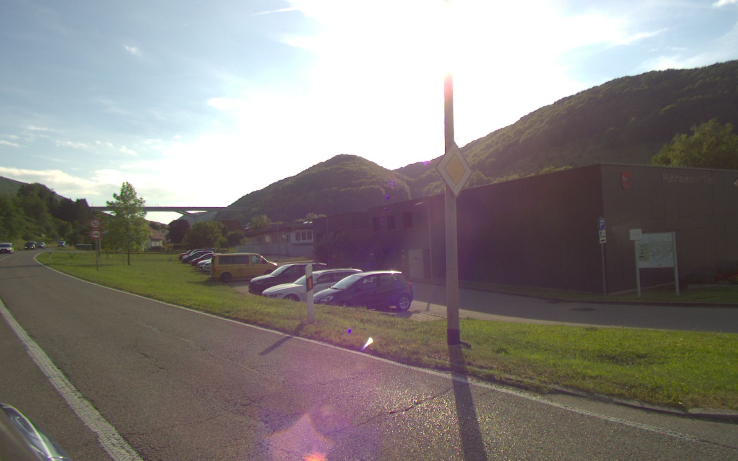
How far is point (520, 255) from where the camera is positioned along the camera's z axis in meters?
22.5

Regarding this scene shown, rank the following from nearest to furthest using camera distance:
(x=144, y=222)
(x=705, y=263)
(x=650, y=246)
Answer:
(x=650, y=246) < (x=705, y=263) < (x=144, y=222)

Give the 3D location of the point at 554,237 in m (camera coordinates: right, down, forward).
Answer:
(9.16, 0.33, 20.56)

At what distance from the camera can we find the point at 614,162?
18507mm

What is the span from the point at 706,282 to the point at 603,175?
5769 mm

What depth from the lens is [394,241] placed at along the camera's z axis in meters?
34.1

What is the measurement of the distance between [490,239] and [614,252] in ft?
23.0

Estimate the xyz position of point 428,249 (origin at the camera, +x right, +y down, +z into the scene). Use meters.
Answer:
(4.31, 1.31, 29.93)

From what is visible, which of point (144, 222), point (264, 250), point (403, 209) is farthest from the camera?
point (264, 250)

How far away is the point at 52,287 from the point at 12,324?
31.1ft

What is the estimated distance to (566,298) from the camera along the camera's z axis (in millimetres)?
17072

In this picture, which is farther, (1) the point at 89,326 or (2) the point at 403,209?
(2) the point at 403,209

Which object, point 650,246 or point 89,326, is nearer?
point 89,326

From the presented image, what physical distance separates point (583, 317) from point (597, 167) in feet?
28.2

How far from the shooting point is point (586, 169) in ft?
61.9

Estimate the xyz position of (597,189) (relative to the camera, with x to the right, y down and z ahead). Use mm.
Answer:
(10147, -1781, 18498)

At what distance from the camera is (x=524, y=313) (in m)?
14.2

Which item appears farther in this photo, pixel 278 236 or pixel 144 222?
pixel 278 236

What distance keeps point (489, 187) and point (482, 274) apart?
505cm

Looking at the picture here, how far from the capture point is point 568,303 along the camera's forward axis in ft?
54.1

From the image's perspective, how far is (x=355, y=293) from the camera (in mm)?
14710

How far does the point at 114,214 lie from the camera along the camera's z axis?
130 feet

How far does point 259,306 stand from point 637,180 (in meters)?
18.2
